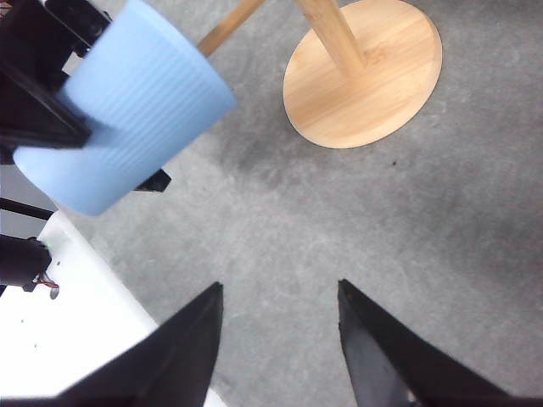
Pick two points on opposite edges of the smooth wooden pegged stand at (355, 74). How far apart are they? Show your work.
Real span ≈ 14.9 cm
Edge pixels: (285, 74), (439, 74)
Apparent span = 439 - 285 = 154 px
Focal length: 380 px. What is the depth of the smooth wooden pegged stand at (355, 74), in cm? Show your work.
Distance from the camera = focal length · real span / apparent span = 380 · 14.9 / 154 = 36.8 cm
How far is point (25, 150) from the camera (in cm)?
22.0
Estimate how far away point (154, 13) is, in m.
0.185
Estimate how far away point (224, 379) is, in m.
0.345
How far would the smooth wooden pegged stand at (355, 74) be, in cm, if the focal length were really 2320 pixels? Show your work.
Distance from the camera = focal length · real span / apparent span = 2320 · 14.9 / 154 = 224.5 cm
